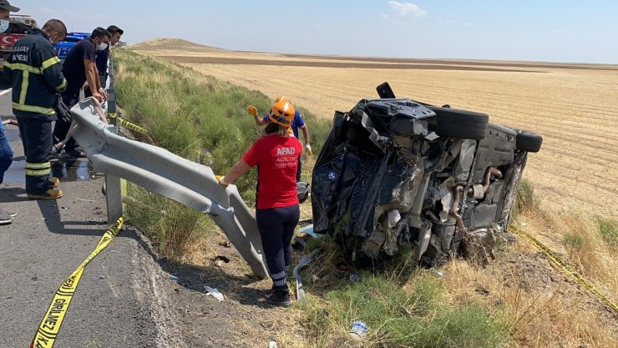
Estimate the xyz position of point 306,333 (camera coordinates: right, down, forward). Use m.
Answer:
(-0.02, 1.22, 3.79)

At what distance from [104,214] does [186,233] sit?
3.09 feet

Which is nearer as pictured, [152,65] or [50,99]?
[50,99]

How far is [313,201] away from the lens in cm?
526

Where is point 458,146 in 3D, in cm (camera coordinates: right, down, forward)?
(148, -27, 491)

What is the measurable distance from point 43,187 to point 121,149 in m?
1.55

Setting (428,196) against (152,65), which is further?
(152,65)

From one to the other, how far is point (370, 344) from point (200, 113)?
849 cm

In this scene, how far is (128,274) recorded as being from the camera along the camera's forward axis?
348cm

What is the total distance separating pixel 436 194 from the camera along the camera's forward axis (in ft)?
16.2

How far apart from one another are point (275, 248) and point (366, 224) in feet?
3.25

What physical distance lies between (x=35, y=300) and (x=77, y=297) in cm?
27

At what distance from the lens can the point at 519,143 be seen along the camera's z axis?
582 cm

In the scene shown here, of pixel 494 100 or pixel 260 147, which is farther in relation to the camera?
pixel 494 100

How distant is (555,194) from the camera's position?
425 inches

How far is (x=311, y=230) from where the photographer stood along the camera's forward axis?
20.1 ft

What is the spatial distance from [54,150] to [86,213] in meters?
2.72

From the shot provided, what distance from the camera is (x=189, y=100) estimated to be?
1309cm

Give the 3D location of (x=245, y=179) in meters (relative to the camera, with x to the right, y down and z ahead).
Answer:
(-0.93, 0.07, 7.30)

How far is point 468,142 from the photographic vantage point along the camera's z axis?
16.6ft

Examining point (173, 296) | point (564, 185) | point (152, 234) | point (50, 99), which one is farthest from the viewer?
point (564, 185)

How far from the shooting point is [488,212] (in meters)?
5.79

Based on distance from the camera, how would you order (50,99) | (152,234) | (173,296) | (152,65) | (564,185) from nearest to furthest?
(173,296) → (152,234) → (50,99) → (564,185) → (152,65)
